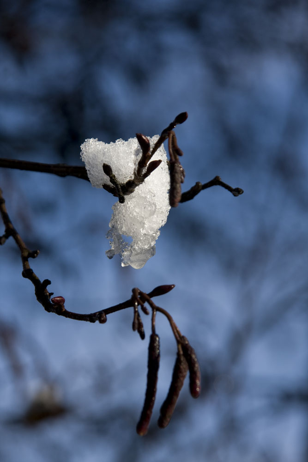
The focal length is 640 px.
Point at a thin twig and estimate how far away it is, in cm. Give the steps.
Position in the image: (208, 185)
Edge pixels: (182, 193), (240, 187)
Apparent span = √((240 - 182)² + (193 - 187)²) = 58 px
Real span ≈ 1.9 cm
Distance from the camera = focal length × real span / apparent span = 640 × 1.9 / 58 = 21.0 cm
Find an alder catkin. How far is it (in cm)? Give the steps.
Position in the image: (150, 385)
Edge pixels: (142, 435), (156, 334)
Apparent span = √((156 - 142)² + (435 - 334)²) = 102 px
Real span ≈ 2.8 cm
Distance from the camera = focal length × real span / apparent span = 640 × 2.8 / 102 = 17.6 cm
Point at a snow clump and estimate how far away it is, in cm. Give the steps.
Position in the image: (135, 203)
Edge pixels: (117, 139), (145, 263)
Apparent span = √((145 - 117)² + (263 - 139)²) = 127 px
Real span ≈ 4.2 cm
Distance from the camera = focal length × real span / apparent span = 640 × 4.2 / 127 = 21.2 cm
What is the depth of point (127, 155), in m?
0.20
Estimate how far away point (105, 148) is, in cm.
20.3
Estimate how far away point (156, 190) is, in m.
0.21
